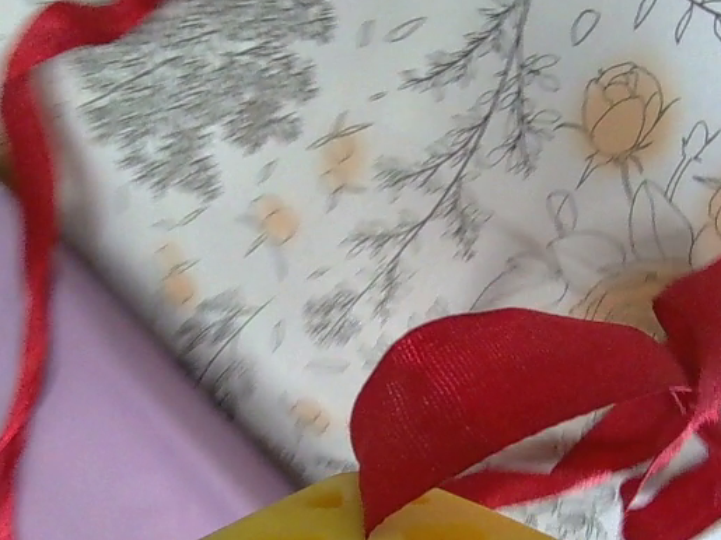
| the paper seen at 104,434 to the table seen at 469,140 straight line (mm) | 145 |
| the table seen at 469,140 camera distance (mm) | 134 |
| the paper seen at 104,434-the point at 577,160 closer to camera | point at 577,160 |
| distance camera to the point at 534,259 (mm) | 140 |
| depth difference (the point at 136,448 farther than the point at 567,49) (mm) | 54 |
